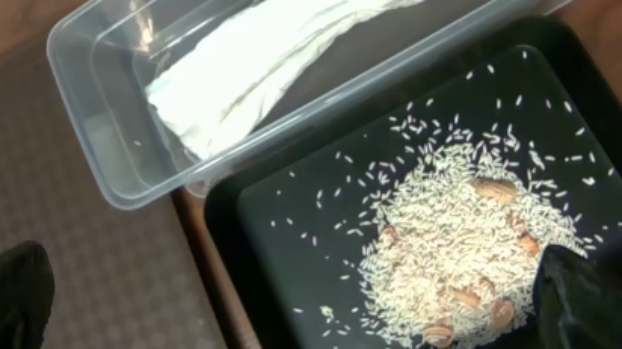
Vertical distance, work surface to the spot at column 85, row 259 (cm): 0.0
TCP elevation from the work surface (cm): 26.8
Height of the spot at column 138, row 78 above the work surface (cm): 3.3
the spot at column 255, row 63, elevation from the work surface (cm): 4.0
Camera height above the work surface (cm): 36.3
